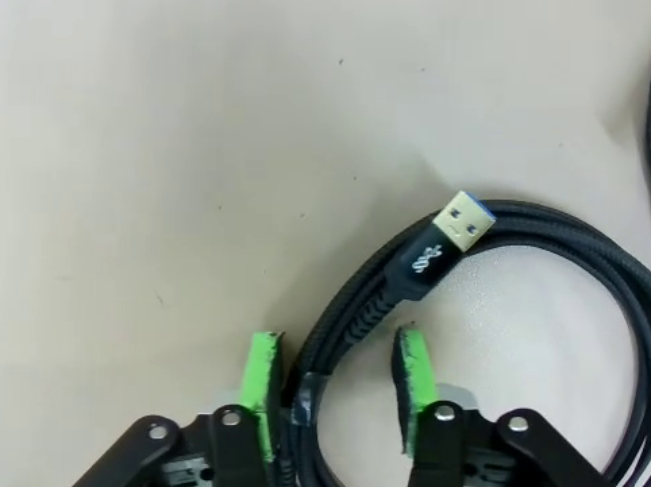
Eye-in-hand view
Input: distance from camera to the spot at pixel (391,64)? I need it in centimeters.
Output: 14.6 cm
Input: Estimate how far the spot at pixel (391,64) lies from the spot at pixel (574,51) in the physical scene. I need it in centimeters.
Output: 6.6 cm
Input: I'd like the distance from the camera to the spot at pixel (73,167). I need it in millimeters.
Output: 154 mm
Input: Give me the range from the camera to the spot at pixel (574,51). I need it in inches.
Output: 5.7 in
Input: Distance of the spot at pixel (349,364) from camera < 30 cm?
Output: yes
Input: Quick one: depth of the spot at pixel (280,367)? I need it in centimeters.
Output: 16.0 cm
